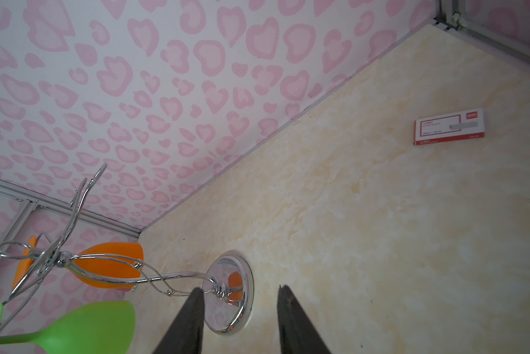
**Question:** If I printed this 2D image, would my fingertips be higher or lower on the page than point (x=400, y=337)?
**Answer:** In the 2D image, the fingertips appear higher than point (x=400, y=337).

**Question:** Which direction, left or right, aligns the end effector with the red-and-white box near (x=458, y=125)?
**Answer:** For the red-and-white box near (x=458, y=125), it's right.

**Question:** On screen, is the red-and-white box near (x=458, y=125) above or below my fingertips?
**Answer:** The red-and-white box near (x=458, y=125) appears above the fingertips in the photo.

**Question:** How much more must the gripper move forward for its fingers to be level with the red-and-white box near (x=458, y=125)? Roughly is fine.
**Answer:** About 22 centimetres along the axis.

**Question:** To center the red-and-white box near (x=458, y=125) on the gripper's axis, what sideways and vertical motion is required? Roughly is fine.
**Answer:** It's 31 centimetres to the right and 3 centimetres up in the gripper's frame.

